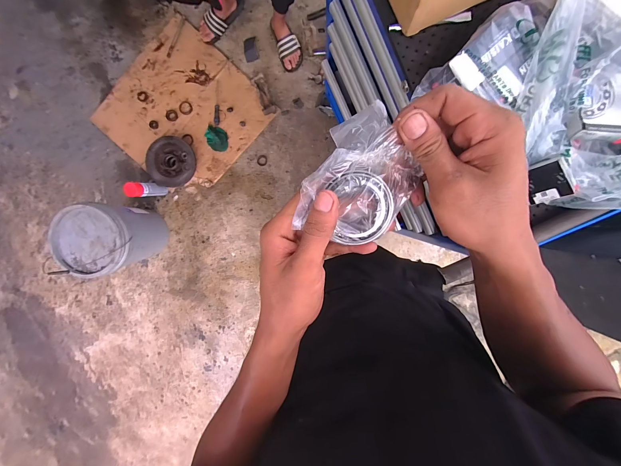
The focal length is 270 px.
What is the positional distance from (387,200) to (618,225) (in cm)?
119.6

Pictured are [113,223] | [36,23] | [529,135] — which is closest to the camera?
[529,135]

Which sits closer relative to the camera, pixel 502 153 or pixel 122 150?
pixel 502 153

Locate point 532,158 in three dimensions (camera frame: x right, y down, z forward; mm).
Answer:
(337, -112, 409)

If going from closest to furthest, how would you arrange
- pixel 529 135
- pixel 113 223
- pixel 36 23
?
pixel 529 135, pixel 113 223, pixel 36 23

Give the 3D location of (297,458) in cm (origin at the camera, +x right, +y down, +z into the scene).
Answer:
(-1.1, 18.8, 22.4)

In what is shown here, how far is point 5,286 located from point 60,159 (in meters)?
0.800

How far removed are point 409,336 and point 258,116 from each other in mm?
1324

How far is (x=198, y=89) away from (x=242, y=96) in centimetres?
22.0

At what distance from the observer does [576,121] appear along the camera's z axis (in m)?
0.376

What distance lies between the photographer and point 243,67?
52.73 inches

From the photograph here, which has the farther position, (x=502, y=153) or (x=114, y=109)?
(x=114, y=109)

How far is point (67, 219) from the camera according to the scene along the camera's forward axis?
3.484 ft

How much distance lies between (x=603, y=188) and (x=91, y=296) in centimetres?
199.4

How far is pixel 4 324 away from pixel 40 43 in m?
1.548

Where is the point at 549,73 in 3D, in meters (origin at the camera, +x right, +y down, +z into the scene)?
(0.315, -0.210, 0.355)

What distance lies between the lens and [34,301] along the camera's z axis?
1.514 meters

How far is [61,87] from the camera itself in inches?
53.92

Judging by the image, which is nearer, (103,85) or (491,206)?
(491,206)

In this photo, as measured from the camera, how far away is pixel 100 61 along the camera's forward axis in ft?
4.428

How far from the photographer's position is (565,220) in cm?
43.8

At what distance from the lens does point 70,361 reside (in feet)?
4.946

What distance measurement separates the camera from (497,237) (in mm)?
199
